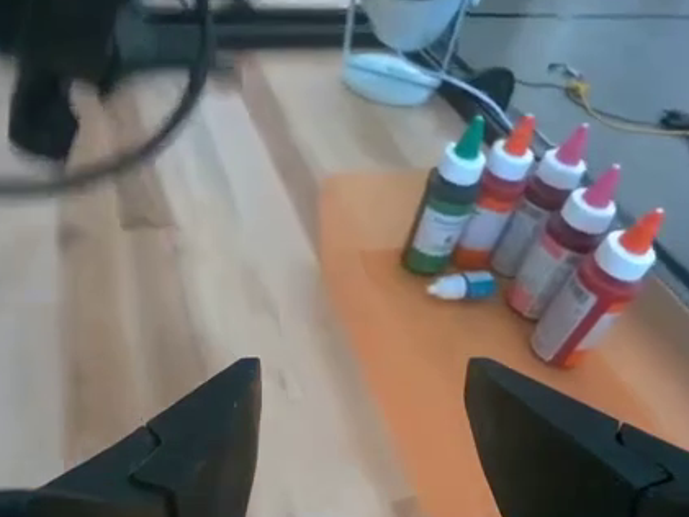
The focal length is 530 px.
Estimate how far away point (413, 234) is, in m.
0.37
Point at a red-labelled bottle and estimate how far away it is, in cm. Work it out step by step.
Location: (598, 292)
Endpoints: (543, 360), (661, 212)
Size in the image = sqrt((661 - 543)^2 + (360 - 212)^2) = 189 px
Physical size ≈ 11.6 cm
Distance from the camera = focal length * physical size / size in the image = 530 * 11.6 / 189 = 32.5 cm
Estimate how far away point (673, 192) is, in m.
2.15
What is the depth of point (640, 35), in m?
3.32
